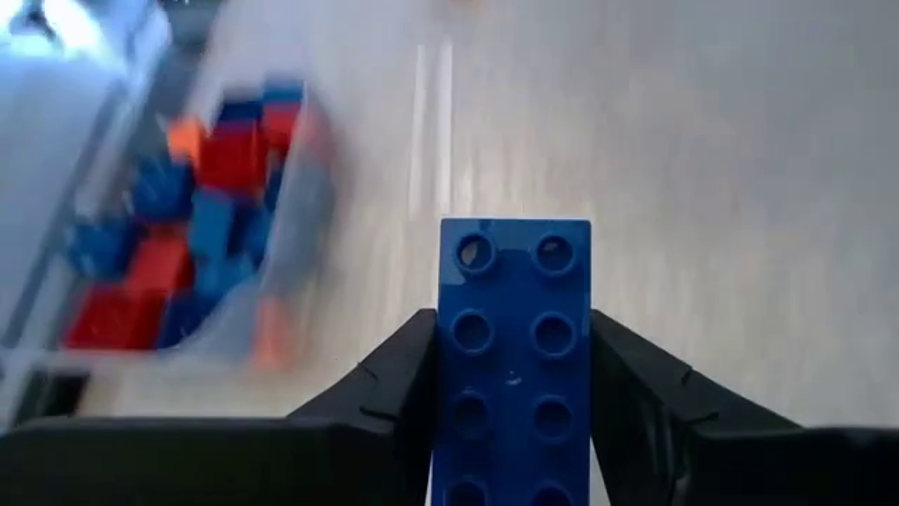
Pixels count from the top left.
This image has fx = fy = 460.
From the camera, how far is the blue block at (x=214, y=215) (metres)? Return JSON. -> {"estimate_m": 0.230}
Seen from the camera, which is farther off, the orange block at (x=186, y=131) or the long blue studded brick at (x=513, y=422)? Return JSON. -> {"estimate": "orange block"}
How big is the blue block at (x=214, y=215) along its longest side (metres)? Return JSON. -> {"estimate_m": 0.034}
